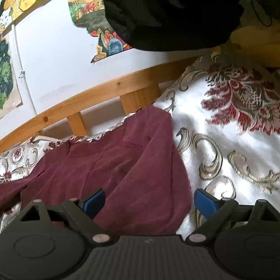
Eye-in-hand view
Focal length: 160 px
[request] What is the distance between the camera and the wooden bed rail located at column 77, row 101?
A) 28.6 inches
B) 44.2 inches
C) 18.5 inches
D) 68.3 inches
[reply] C)
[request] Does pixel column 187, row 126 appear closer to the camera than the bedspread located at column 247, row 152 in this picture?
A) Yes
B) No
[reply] B)
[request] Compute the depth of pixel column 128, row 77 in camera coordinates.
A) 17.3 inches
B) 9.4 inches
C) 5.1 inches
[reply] A)
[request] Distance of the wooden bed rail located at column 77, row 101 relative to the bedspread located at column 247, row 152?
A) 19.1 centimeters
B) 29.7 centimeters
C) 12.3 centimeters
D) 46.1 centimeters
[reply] D)
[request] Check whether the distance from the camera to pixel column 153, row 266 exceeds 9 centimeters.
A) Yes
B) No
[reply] B)
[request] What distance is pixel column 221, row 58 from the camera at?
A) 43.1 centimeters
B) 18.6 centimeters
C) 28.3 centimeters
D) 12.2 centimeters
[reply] C)
